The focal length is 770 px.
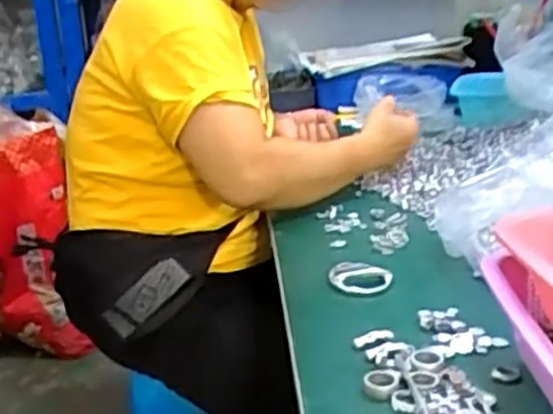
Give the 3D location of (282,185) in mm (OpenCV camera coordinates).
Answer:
(7, -27, 981)

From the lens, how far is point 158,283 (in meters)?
1.007

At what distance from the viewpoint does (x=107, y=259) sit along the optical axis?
1001mm

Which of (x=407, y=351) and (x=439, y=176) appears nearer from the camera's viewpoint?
(x=407, y=351)

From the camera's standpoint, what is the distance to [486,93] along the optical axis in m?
1.348

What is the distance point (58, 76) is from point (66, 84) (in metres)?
0.041

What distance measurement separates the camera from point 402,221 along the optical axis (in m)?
0.924

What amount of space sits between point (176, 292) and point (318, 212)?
229 millimetres

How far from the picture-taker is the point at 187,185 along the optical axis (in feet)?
3.328

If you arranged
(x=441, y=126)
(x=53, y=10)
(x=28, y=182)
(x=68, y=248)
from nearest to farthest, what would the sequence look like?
(x=68, y=248) < (x=441, y=126) < (x=28, y=182) < (x=53, y=10)

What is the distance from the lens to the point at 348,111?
4.895 ft

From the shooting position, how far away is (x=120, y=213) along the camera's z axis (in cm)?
102.6

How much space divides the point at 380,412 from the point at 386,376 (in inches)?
1.50

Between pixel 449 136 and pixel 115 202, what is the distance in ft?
1.949

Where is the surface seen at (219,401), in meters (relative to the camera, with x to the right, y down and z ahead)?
(-0.081, 0.277, 1.091)

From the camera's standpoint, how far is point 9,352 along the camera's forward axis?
84.63 inches

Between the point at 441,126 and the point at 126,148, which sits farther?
the point at 441,126

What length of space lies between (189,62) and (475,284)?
1.344 feet

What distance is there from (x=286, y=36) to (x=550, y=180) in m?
2.207

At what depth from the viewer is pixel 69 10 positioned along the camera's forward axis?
8.106 ft

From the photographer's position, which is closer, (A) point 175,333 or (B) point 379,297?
(B) point 379,297

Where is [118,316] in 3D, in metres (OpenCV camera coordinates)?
(-0.206, 0.142, 0.995)

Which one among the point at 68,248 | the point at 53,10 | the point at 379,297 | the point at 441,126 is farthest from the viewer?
the point at 53,10
